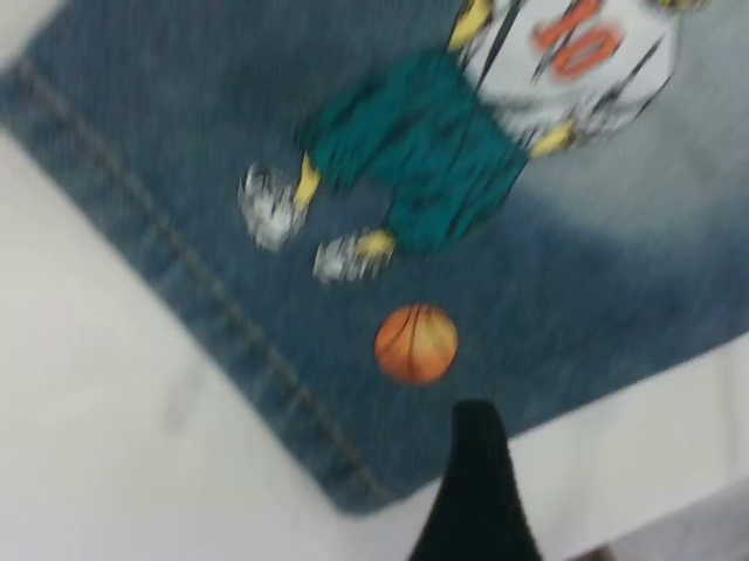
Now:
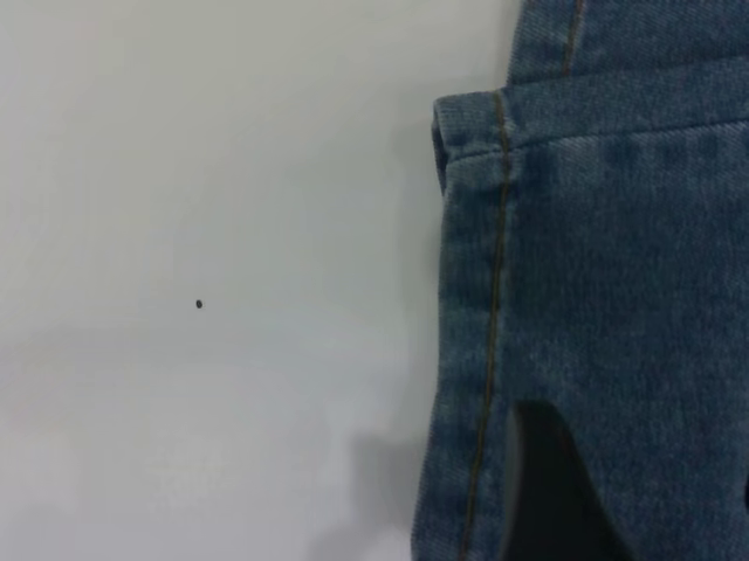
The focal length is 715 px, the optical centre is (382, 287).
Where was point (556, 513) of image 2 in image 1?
on the gripper
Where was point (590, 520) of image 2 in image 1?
on the gripper
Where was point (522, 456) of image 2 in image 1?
on the gripper
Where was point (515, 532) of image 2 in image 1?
on the gripper
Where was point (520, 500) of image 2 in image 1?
on the gripper
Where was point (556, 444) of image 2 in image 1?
on the gripper
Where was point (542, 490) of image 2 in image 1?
on the gripper
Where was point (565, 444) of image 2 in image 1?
on the gripper
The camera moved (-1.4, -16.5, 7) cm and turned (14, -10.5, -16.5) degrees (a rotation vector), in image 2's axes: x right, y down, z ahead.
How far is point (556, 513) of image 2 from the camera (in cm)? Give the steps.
In image 1: it moves with the camera, so can't triangulate
Depth by eye ≈ 9.0 cm
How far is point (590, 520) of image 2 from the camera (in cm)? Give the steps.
In image 1: it moves with the camera, so can't triangulate
Depth by eye ≈ 8.8 cm
